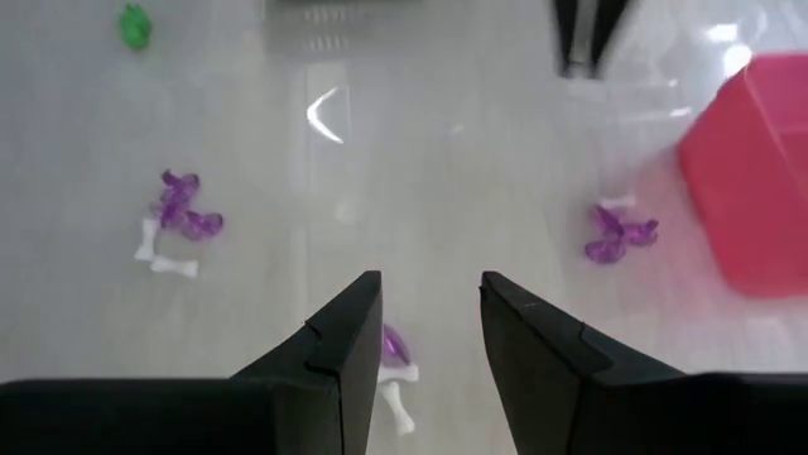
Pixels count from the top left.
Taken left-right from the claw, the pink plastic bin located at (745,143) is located 16.9 cm right.
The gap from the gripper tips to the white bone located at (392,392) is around 12.1 cm.
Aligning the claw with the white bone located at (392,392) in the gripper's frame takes 1.6 cm left and 9.8 cm down.
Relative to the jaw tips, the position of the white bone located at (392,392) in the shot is lower.
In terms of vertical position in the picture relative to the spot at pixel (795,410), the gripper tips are further up.
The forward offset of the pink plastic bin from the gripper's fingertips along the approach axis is 11.9 cm.
